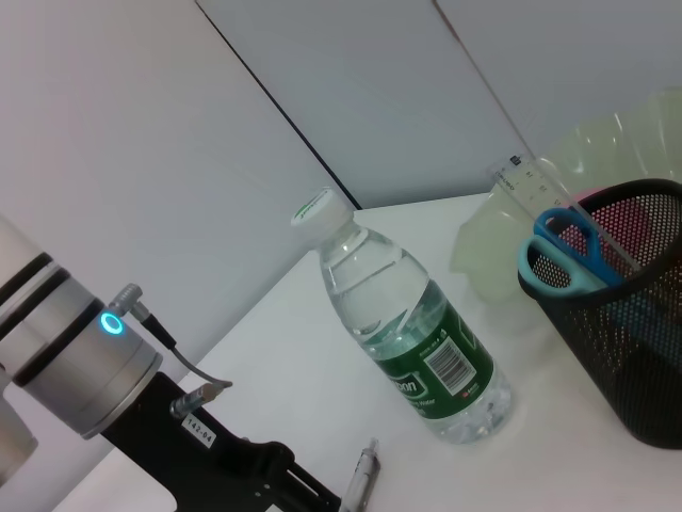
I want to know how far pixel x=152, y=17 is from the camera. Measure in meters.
Estimated at 0.832 m.
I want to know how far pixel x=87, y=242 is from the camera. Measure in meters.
Estimated at 0.799 m.
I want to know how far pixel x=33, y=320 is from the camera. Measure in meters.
Estimated at 0.317 m.
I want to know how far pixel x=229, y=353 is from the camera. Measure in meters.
Estimated at 0.811 m.
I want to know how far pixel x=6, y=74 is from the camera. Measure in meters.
Estimated at 0.751 m.
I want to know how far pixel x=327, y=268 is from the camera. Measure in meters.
Estimated at 0.373 m.
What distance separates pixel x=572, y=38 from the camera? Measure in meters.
Maybe 0.498 m.
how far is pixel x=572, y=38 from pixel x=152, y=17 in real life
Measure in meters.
I get 0.555 m.
